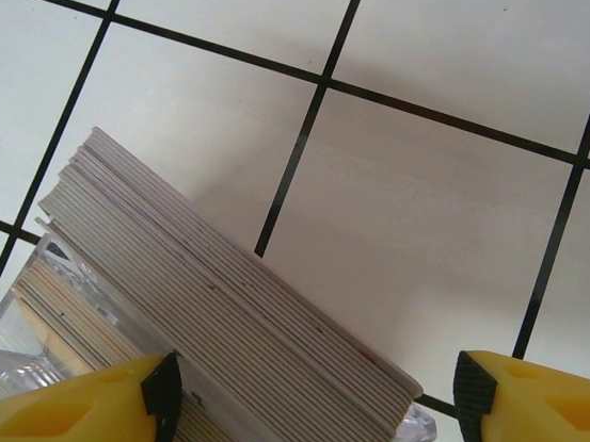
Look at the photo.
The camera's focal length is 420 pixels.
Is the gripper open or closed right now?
The gripper is open.
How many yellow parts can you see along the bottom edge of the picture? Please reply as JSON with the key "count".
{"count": 2}
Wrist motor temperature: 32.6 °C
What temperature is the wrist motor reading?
The wrist motor is reading 32.6 °C.
Please tell me the depth of the tiled table at <435, 228> as seen from the camera. [metres] Just the number.
0.154
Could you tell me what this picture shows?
A robot's gripper is over a stack of thin, pale, card-like pieces seen edge-on, with clear plastic around them, on a white tiled surface with dark lines.
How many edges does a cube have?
Twelve edges
